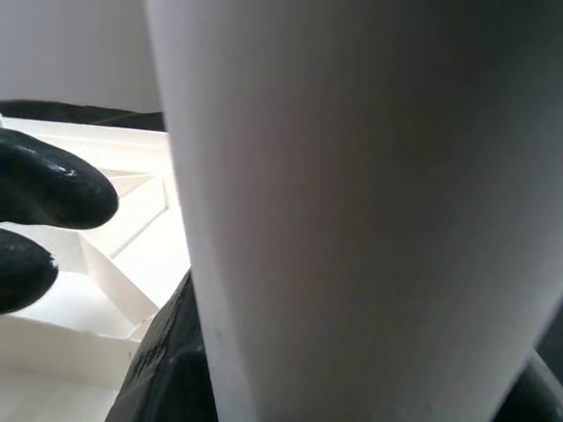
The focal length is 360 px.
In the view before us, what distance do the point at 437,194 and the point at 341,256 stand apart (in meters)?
0.016

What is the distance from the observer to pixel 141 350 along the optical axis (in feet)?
0.220

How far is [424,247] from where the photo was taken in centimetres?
5.2

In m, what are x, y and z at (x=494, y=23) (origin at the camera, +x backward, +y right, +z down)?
(-0.042, 0.026, -0.022)

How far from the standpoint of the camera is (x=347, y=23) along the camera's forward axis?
43 mm

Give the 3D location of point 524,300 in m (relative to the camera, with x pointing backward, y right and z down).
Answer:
(-0.058, 0.041, 0.016)

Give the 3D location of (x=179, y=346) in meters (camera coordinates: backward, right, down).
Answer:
(-0.063, -0.018, 0.025)

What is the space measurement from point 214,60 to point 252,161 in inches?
0.61

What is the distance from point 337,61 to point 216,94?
0.71 inches

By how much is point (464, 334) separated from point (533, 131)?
0.034m

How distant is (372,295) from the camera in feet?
0.183

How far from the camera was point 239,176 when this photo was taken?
0.054 meters

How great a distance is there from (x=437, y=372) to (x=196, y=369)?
43 millimetres

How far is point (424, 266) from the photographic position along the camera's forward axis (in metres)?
0.054

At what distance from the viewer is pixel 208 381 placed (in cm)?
6.4

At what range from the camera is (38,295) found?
0.088 m

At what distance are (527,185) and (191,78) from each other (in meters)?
0.051

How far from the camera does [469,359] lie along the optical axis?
0.062 metres
